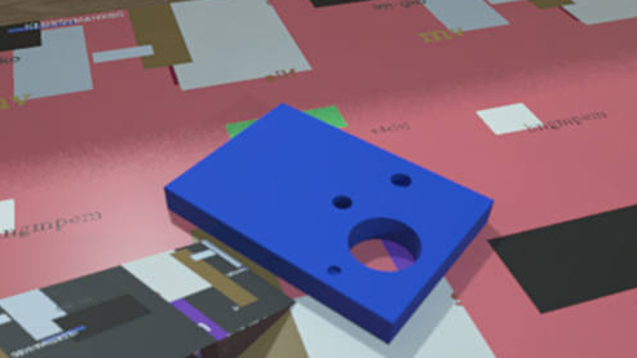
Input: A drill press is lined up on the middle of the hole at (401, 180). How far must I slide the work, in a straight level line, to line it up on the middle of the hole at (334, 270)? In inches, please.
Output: ~3 inches
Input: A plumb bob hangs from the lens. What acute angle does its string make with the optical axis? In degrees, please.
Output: ~49°
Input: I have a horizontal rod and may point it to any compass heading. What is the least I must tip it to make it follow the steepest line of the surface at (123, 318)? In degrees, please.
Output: ~25°
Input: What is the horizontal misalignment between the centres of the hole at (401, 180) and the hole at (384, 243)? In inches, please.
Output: ~2 inches
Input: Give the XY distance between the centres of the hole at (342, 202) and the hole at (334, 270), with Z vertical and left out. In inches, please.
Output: ~2 inches
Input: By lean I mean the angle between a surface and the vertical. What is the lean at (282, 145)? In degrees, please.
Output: ~90°
